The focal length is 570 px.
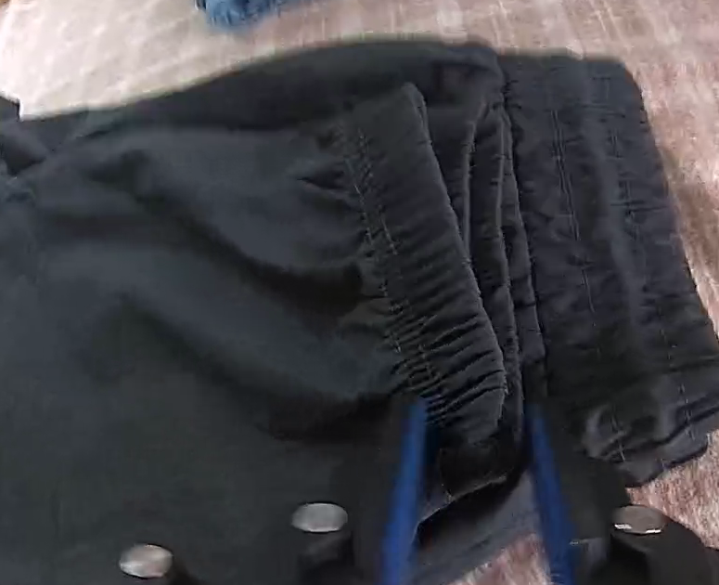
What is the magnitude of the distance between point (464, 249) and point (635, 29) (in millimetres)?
153

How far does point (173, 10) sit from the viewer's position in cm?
32.3

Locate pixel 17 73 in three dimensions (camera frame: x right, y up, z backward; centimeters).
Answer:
(-28.4, 16.3, -37.6)

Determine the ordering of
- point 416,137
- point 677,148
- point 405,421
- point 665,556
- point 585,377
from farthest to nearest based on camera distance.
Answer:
1. point 677,148
2. point 416,137
3. point 585,377
4. point 405,421
5. point 665,556

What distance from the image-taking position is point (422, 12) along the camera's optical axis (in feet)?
0.82

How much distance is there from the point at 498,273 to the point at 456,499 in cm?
5.8

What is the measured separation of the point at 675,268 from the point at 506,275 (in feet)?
0.16

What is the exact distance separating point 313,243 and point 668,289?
3.95 inches

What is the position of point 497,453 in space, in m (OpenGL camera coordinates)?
(0.030, -0.037, -0.124)

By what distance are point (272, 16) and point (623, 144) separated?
20.9 cm

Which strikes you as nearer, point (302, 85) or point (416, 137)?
point (416, 137)

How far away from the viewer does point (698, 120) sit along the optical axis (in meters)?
0.18

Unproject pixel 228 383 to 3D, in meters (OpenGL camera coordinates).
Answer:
(-0.041, -0.028, -0.172)

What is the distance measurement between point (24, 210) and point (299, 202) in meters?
0.17

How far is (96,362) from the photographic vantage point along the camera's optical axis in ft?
0.65

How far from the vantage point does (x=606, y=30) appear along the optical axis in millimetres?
213

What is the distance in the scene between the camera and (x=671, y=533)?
68mm

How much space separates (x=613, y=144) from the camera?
158 millimetres

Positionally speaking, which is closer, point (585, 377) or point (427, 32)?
point (585, 377)

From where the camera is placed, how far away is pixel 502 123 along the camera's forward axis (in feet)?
0.54

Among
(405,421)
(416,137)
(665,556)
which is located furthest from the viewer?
(416,137)

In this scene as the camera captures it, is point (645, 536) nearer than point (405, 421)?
Yes

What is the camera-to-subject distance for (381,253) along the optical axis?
151 millimetres
